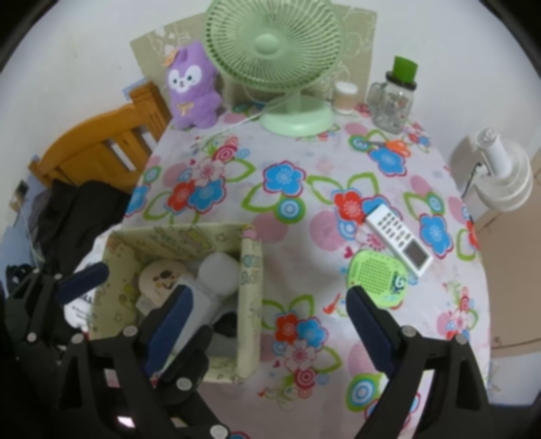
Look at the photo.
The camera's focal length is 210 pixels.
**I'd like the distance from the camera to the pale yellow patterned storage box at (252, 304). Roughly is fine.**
176 mm

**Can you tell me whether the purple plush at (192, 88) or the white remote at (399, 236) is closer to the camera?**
the white remote

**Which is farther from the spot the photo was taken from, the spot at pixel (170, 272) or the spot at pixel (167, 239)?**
the spot at pixel (170, 272)

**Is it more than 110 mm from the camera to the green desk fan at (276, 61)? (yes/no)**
yes

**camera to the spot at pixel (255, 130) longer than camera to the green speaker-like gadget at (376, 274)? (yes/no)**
yes

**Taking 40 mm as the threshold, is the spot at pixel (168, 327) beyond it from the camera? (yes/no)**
yes

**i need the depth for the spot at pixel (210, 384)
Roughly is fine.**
213 mm

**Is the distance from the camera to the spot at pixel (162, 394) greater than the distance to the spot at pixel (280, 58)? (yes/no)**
no

